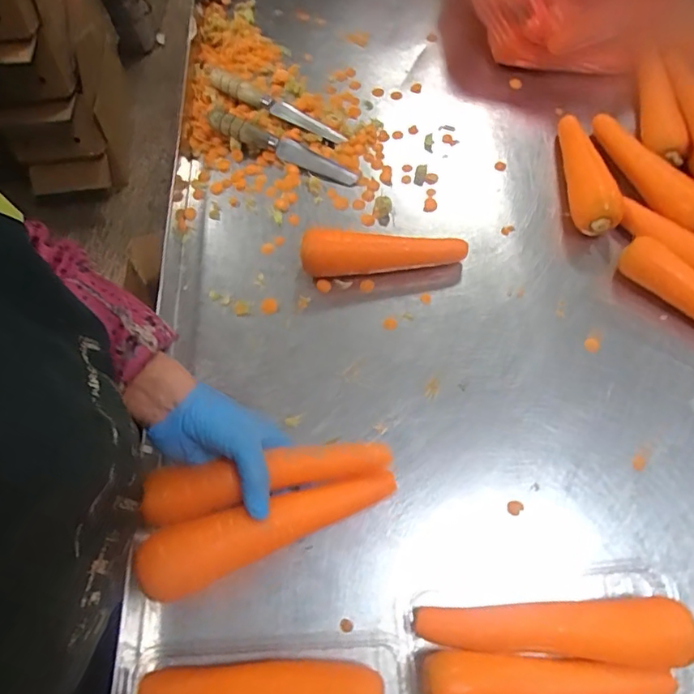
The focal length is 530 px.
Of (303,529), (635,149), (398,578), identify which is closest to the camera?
(303,529)

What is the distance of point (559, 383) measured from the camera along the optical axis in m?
0.548

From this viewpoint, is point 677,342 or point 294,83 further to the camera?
point 294,83

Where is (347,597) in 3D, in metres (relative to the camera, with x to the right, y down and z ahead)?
(0.000, 0.219, 0.465)

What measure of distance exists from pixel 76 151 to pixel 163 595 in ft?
4.840

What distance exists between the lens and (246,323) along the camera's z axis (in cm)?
57.6

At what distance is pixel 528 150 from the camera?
666 mm

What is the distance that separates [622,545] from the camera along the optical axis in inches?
18.89

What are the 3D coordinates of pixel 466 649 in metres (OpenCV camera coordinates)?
(0.095, 0.240, 0.422)

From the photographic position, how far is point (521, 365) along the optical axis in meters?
0.562

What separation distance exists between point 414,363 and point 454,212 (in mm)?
199

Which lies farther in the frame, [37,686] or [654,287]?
[654,287]

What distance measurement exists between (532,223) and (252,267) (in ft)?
1.079

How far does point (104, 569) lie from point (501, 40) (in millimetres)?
739

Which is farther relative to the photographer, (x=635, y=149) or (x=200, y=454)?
(x=635, y=149)

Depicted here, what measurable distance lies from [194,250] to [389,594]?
0.422m

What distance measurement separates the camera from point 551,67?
0.711 m

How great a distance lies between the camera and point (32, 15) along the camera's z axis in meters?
1.165

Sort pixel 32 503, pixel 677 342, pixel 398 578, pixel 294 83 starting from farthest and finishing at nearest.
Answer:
pixel 294 83, pixel 677 342, pixel 398 578, pixel 32 503

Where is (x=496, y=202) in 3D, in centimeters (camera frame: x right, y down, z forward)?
(17.8, -17.2, 63.4)

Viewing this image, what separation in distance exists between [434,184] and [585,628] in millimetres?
485

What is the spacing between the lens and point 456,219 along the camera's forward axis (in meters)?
0.627

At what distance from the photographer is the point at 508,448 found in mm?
517
